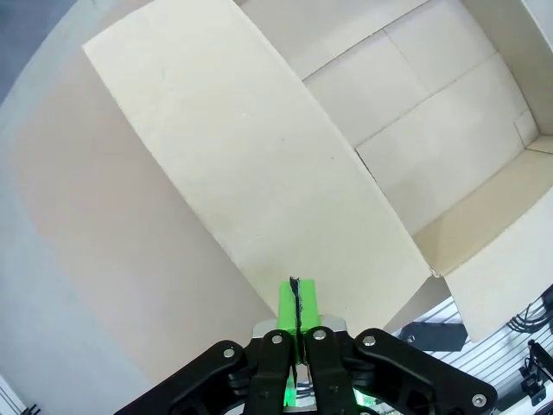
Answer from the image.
Query: Find how much deeper the spot at <199, 248> is than the spot at <318, 229> in this image. Report lengths in centimeters. Return JSON.
Result: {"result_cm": 14.7}
Query: Camera distance of the spot at <321, 118>? Report lengths in centimeters. Return JSON.
Result: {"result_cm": 24.1}
Query: How far away does the spot at <130, 126> sit from the point where this was shot? Report lengths in centimeters. Return JSON.
Result: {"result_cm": 36.7}
